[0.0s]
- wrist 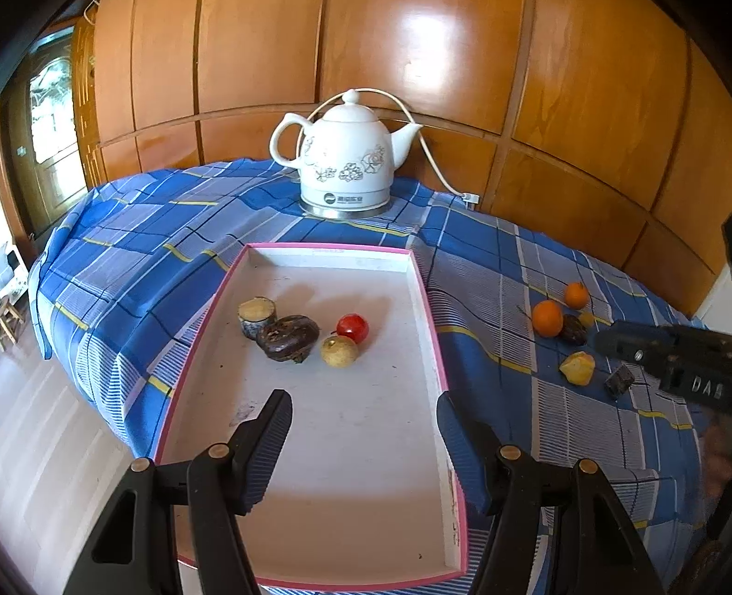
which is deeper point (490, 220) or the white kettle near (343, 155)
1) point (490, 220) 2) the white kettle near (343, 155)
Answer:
1
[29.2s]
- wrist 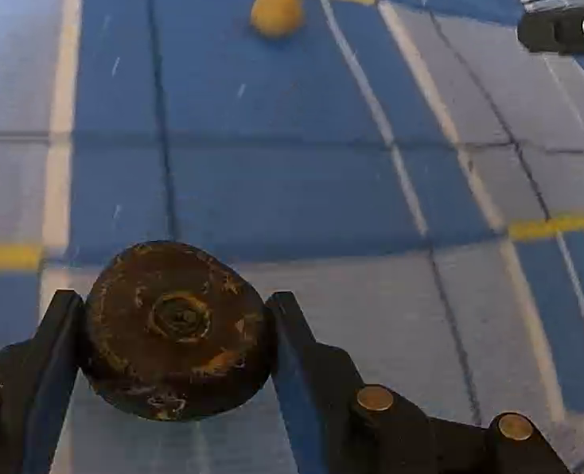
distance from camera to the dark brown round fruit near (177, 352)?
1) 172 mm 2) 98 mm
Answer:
2
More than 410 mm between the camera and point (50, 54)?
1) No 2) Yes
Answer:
1
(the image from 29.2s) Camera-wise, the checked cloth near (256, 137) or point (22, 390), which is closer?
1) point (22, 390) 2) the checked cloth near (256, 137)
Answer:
1
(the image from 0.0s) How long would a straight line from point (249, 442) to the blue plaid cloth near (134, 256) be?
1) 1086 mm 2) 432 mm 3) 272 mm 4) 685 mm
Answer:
2
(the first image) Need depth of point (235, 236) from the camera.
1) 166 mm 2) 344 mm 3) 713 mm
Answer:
2
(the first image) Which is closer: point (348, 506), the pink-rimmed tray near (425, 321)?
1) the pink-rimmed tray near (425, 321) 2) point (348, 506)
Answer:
2
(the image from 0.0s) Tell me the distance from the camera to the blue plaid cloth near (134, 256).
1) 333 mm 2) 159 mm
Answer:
1
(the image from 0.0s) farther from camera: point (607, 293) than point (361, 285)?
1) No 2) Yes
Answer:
2
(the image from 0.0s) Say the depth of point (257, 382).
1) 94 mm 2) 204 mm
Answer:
2
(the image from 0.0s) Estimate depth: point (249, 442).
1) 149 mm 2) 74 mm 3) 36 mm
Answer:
2
